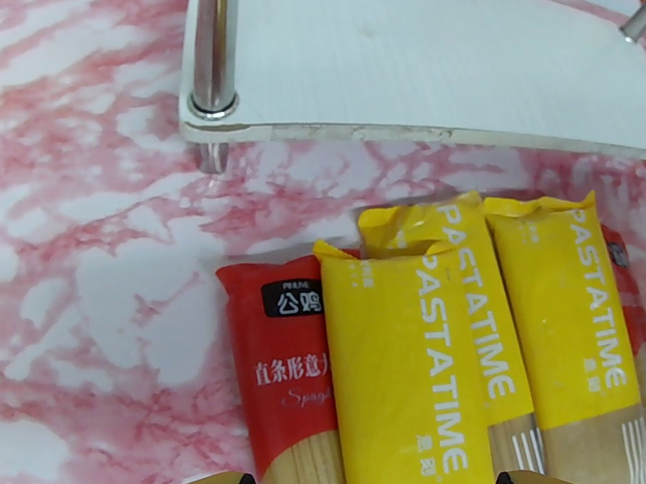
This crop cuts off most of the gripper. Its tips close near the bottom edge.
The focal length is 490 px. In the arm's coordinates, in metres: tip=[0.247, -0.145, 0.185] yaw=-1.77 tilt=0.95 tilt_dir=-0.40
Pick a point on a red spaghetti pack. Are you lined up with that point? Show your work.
Red spaghetti pack: pixel (277, 329)
Spot straight below the gripper: (272, 475)
Offset right in the picture ≈ 0.001 m
Offset up in the picture ≈ 0.078 m
Picture right, in the arm's axes = (cos(yaw), sin(yaw)) = (cos(-1.77), sin(-1.77)) = (-0.198, -0.980)
Picture up, in the arm's axes = (-sin(yaw), cos(yaw)) = (0.980, -0.198)
Move = offset right * picture right + offset up * picture up = 0.001 * (-0.198, -0.980) + 0.078 * (0.980, -0.198) = (0.076, -0.016) m
New position = tip + move = (0.247, -0.145) + (0.076, -0.016) = (0.323, -0.161) m
Length of the move = sqrt(0.076^2 + (-0.016)^2) = 0.078 m
Lined up (within 0.02 m)? 0.078 >= 0.02, so no
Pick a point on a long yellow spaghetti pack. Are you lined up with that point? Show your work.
Long yellow spaghetti pack: pixel (556, 269)
Spot straight below the gripper: (272, 475)
Offset right in the picture ≈ 0.173 m
Offset up in the picture ≈ 0.123 m
Picture right, in the arm's axes = (cos(yaw), sin(yaw)) = (cos(-1.77), sin(-1.77)) = (-0.198, -0.980)
Picture up, in the arm's axes = (-sin(yaw), cos(yaw)) = (0.980, -0.198)
Move = offset right * picture right + offset up * picture up = 0.173 * (-0.198, -0.980) + 0.123 * (0.980, -0.198) = (0.086, -0.194) m
New position = tip + move = (0.247, -0.145) + (0.086, -0.194) = (0.333, -0.339) m
Length of the move = sqrt(0.086^2 + (-0.194)^2) = 0.212 m
Lined up (within 0.02 m)? 0.212 >= 0.02, so no
